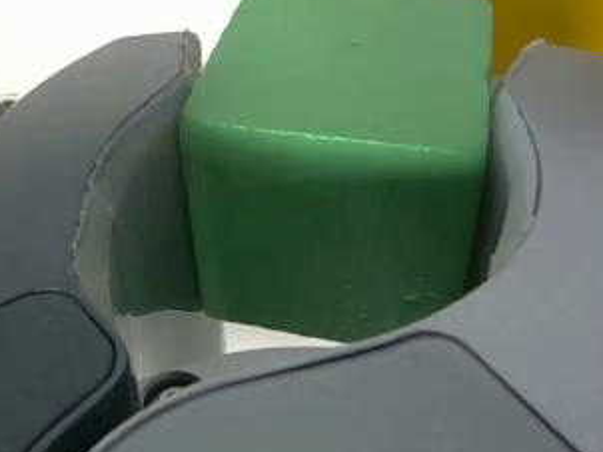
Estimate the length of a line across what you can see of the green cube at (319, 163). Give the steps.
Actual span ~ 3.7 cm
Edges: (182, 155), (485, 173)
Span in the image = sqrt((485 - 182)**2 + (173 - 155)**2) = 304 px
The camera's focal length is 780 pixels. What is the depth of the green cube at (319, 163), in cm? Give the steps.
Distance = focal length * actual span / span in the image = 780 * 3.7 / 304 = 9.5 cm
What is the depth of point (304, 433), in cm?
5.7
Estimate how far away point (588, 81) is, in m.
0.091
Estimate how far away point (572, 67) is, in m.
0.094
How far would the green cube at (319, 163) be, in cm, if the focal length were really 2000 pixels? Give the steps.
Distance = focal length * actual span / span in the image = 2000 * 3.7 / 304 = 24.3 cm
